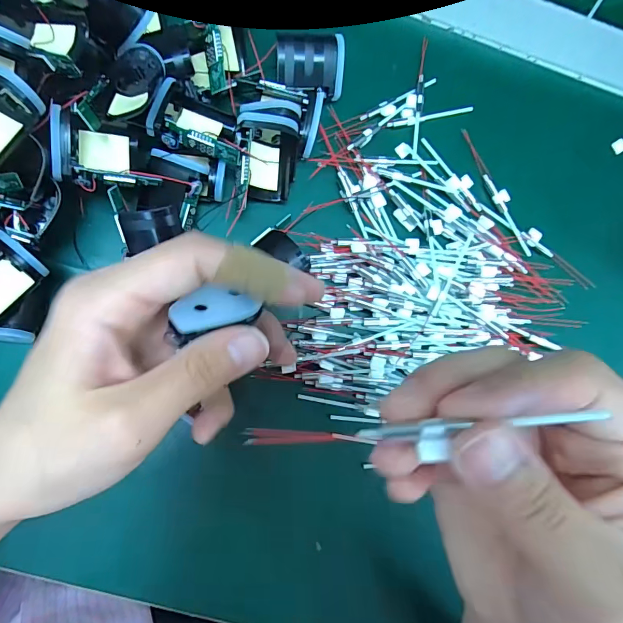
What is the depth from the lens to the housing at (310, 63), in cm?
24.5
